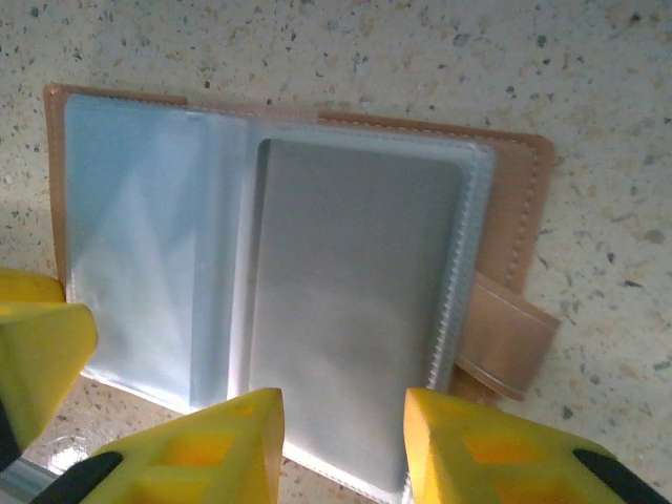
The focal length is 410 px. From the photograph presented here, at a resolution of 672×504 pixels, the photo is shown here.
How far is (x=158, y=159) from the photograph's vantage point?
0.397 ft

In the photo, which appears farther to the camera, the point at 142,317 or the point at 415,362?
the point at 142,317

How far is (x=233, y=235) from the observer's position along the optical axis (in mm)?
116

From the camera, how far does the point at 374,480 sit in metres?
0.121

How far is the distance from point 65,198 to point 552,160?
0.488 ft

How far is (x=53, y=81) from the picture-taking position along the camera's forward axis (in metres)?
0.145

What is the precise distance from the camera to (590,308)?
9.8cm

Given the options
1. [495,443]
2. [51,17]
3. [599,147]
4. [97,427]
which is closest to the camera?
[495,443]

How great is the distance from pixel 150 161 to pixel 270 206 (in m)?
0.042

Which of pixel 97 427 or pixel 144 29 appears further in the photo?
pixel 97 427

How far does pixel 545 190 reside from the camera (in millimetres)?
97

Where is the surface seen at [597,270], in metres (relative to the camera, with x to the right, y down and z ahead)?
(0.061, 0.003, 0.096)

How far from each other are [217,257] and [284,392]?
44mm

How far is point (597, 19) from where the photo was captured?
8.8cm

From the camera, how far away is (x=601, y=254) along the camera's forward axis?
0.312ft

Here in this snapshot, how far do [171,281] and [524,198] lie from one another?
0.102 metres

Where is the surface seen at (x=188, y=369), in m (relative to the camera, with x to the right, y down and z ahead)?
(-0.048, 0.036, 0.131)

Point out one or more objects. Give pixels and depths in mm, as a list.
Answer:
- closing strap (509,336): 104 mm
- grey credit card (356,295): 107 mm
